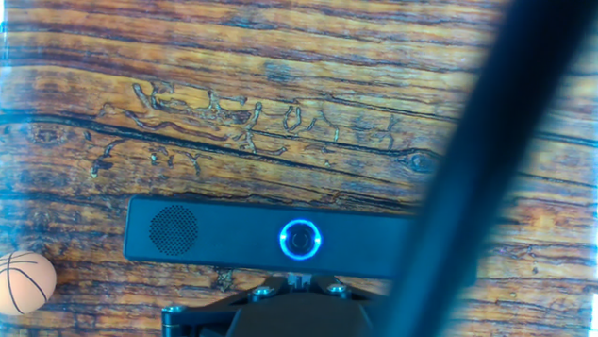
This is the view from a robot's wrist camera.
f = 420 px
From where this photo was taken, how far away is the spot at pixel x=146, y=113? Round it. Don't use digits.
Forty-four centimetres
Say how far the spot at pixel x=303, y=106 is from the spot at pixel x=347, y=160. Round it. Don't use digits.
Seven centimetres
For the log: distance between the spot at pixel x=146, y=113 and the spot at pixel x=356, y=123? Round it. Don't use digits.
Twenty-one centimetres
What's the camera depth reading for the spot at pixel x=398, y=73? Round it. Don't use digits.
Forty-three centimetres
